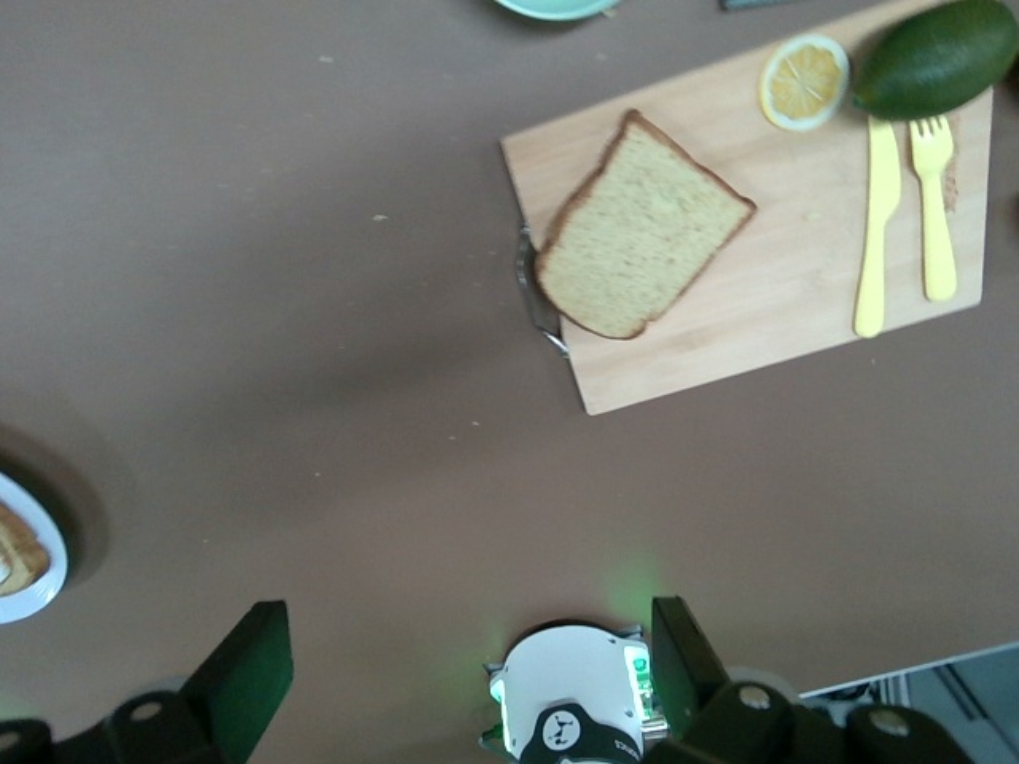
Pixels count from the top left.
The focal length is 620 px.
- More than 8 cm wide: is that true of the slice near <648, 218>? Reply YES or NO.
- YES.
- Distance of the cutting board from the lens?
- 48.9 cm.
